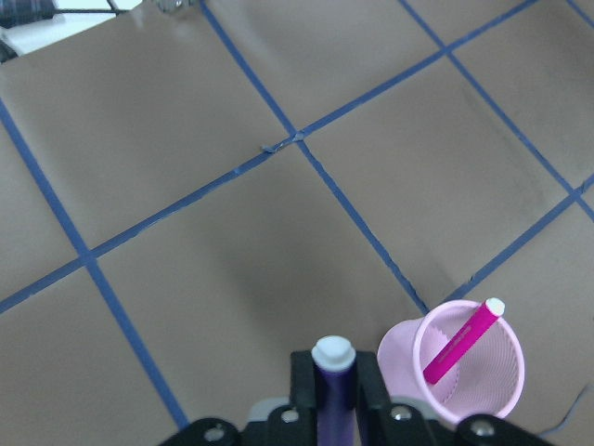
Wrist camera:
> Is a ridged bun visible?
no
> Is the spot at (x=7, y=351) in excess of 28 cm from the lens?
yes
> At what distance from the camera does the spot at (x=127, y=415) appear? No need to be exact. Answer in a sentence.
I'd say 37 cm.
> Give a pixel on the cup, and its distance along the optical axis in cm.
(x=399, y=357), 36 cm
> Is a purple pen visible?
yes
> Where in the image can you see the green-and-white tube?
No green-and-white tube in view, so I can't say.
